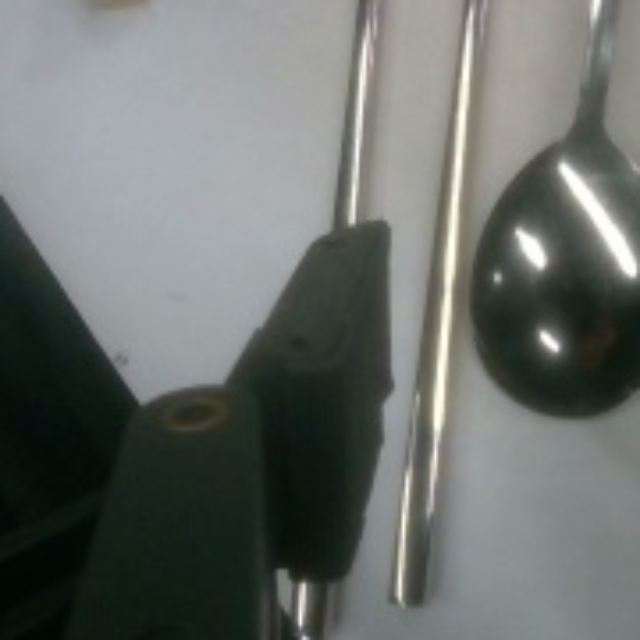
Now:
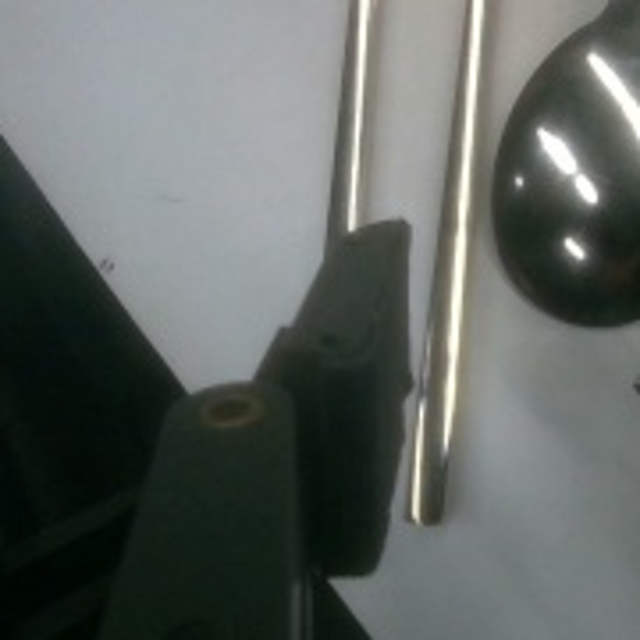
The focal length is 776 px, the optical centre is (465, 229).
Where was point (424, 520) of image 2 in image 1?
[408, 602]
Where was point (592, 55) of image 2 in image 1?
[562, 165]
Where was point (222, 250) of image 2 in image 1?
[226, 346]
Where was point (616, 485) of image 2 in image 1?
[588, 568]
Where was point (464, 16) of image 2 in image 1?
[448, 129]
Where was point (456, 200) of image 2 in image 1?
[440, 300]
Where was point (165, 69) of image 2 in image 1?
[178, 178]
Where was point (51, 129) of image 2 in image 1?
[74, 234]
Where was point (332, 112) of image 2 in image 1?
[328, 217]
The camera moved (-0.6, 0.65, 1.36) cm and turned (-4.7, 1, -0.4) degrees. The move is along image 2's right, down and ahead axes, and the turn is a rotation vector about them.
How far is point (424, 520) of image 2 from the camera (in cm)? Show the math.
In image 1: (408, 602)
Lens distortion: small
With the camera's turn undone = (408, 602) rotated by (4.7, -1, 0.4) degrees = (394, 526)
Shift in x = 394 - 424 = -30 px
Pixels from centre = 394 - 465 = -71 px
Depth = (focal length * move right - pixels from centre * move ahead) / shift = (776 * (-0.6) - (-71) * 1.36) / (-30) = (-465.6 - (-96.56)) / (-30) = -369.04 / (-30) = 12.3 cm
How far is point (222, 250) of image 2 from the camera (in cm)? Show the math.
In image 1: (226, 346)
Lens distortion: small
With the camera's turn undone = (226, 346) rotated by (4.7, -1, 0.4) degrees = (213, 280)
Shift in y = 280 - 250 = 30 px
Pixels from centre = 280 - 229 = 51 px
Depth = (focal length * move down - pixels from centre * move ahead) / shift = (776 * 0.65 - 51 * 1.36) / 30 = (504.4 - 69.36) / 30 = 435.04 / 30 = 14.5 cm
